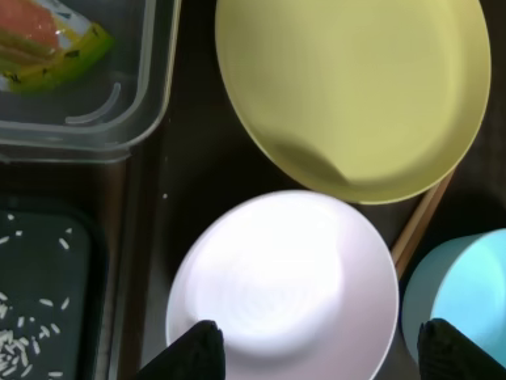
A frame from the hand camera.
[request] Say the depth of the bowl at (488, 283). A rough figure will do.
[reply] 31 centimeters
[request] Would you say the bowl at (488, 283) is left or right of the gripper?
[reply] Right
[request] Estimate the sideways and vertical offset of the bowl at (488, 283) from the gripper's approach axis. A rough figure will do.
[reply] 13 centimeters right, 13 centimeters down
